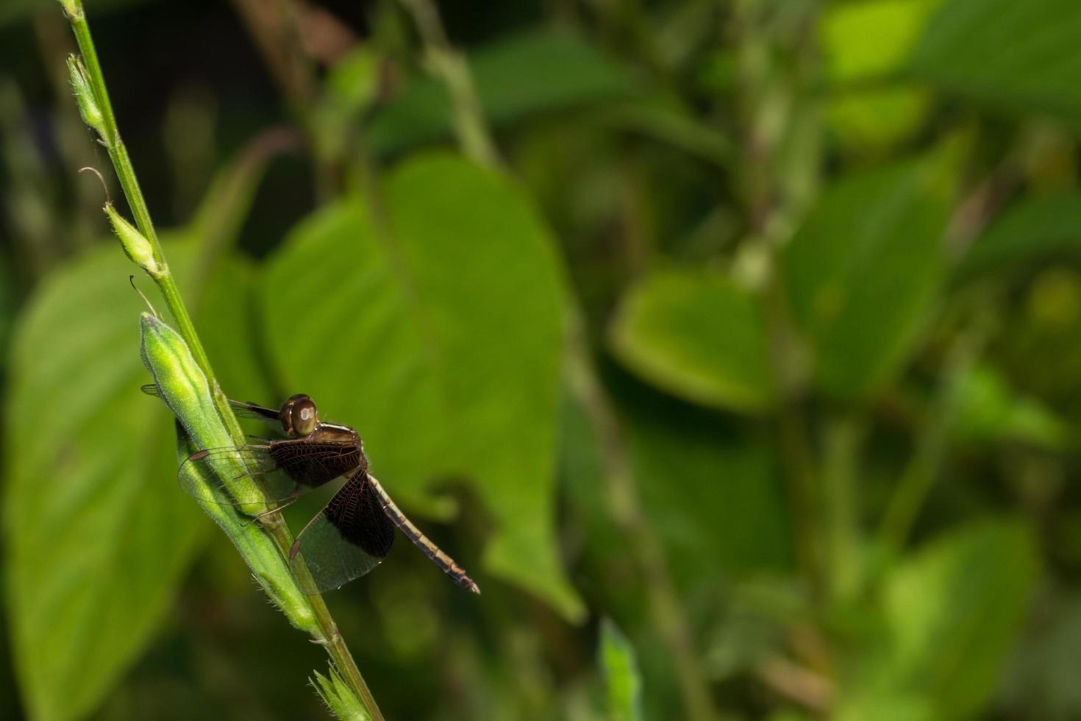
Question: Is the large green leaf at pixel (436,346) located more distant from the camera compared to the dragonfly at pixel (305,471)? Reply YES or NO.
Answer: YES

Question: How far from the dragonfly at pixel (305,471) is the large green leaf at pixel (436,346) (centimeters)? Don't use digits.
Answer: Six centimetres

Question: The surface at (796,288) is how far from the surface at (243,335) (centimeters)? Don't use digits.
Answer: Seven centimetres

